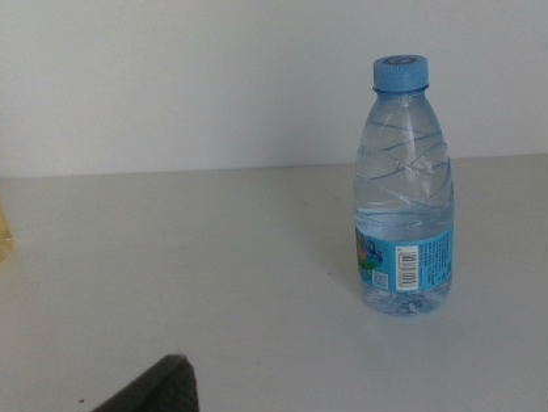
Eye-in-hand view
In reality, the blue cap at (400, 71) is 3.0 centimeters wide.
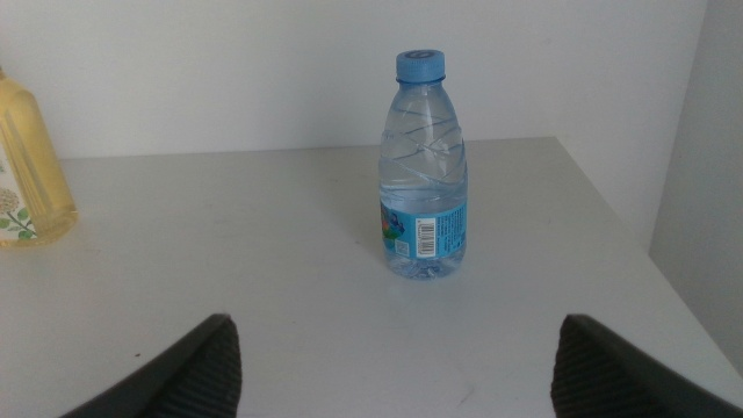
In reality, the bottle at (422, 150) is 6.2 centimeters wide.
